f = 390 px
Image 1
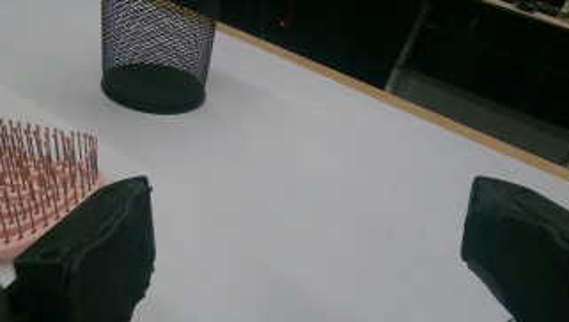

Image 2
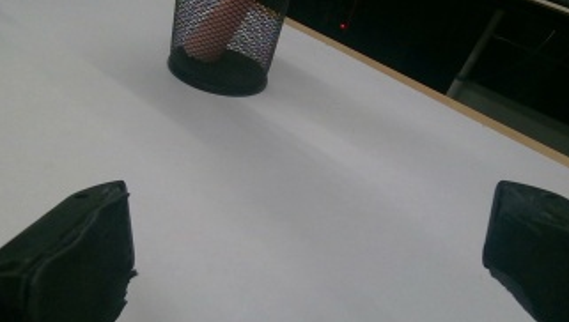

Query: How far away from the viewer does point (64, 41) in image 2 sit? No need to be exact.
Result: 0.29 m
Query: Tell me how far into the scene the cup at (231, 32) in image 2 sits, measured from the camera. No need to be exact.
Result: 0.27 m
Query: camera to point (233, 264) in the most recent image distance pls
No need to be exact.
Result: 0.17 m
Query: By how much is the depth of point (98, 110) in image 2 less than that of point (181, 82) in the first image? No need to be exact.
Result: 0.05 m
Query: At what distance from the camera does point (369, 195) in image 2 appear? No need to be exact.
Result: 0.24 m
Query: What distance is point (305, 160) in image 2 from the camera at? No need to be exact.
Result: 0.25 m
